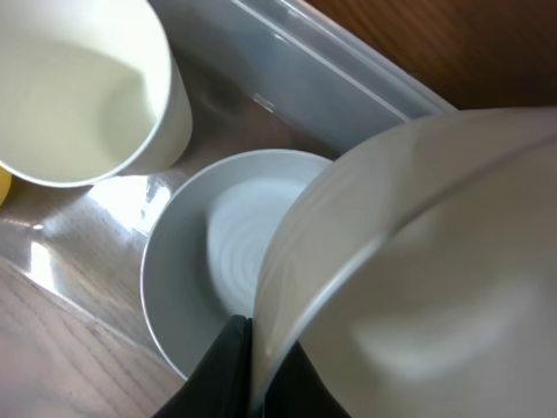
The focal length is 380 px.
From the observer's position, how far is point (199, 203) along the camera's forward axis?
0.648 ft

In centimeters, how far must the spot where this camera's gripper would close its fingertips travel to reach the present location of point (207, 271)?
12.2

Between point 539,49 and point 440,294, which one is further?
point 539,49

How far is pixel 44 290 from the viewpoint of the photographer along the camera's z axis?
214 millimetres

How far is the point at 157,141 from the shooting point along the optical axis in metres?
0.133

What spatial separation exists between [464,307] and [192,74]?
0.584ft

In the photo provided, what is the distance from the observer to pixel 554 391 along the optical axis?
111mm

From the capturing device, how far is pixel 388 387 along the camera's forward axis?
4.63 inches

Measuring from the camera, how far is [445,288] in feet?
0.376

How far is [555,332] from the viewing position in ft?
0.365

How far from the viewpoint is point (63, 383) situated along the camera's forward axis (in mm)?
218

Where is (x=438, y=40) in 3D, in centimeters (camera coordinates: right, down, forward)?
(9.1, -9.7, 22.0)

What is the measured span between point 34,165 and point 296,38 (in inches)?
6.05

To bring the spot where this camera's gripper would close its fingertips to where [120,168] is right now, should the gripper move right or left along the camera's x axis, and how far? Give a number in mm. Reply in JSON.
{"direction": "left", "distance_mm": 46}

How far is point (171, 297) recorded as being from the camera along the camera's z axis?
0.596 feet

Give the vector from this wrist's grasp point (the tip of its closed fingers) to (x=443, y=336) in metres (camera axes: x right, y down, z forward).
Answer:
(0.057, 0.004, 0.023)

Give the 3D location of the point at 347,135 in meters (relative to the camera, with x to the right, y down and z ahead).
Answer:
(0.039, -0.043, 0.220)

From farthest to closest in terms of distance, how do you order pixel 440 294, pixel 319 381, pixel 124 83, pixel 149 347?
pixel 149 347 > pixel 124 83 > pixel 440 294 > pixel 319 381

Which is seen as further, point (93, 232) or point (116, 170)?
point (93, 232)

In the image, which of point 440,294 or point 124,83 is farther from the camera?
point 124,83

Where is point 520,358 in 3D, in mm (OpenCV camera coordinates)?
(71, 44, 114)

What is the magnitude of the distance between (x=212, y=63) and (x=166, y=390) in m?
0.195

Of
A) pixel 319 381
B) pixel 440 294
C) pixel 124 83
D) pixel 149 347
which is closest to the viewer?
pixel 319 381

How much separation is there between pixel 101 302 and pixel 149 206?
0.064 meters

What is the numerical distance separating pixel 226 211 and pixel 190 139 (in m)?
0.047

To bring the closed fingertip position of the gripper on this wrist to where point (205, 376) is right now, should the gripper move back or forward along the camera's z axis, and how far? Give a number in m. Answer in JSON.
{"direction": "back", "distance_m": 0.028}

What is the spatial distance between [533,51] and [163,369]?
0.935ft
